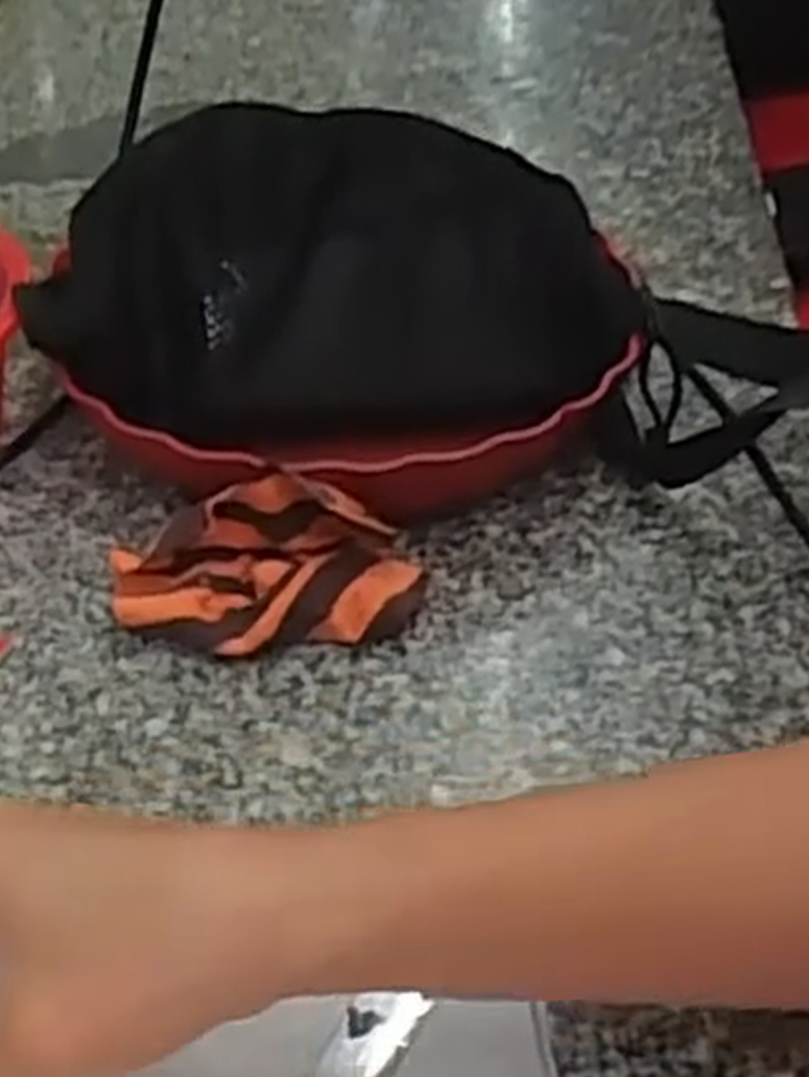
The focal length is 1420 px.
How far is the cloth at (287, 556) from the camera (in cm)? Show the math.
Edges: (109, 599), (421, 563)
True size ≈ 11.3 cm
Size in pixels = √((421 - 109)² + (599 - 563)²) = 314 px
Depth = focal length × true size / size in pixels = 1420 × 11.3 / 314 = 51.1 cm
